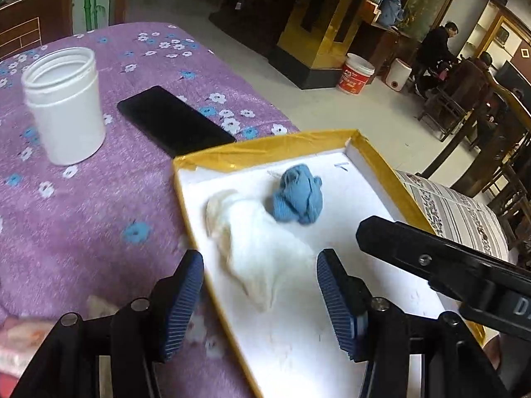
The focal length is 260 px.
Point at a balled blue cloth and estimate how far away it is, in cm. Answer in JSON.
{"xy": [298, 199], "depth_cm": 22.7}
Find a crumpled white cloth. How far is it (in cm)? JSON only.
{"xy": [256, 248], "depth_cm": 20.6}
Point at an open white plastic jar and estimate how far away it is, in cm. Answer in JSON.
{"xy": [62, 105], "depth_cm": 17.5}
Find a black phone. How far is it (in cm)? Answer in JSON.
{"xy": [173, 122], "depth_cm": 30.0}
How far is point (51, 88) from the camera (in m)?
0.16
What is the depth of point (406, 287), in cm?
23.2
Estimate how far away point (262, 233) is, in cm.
21.9
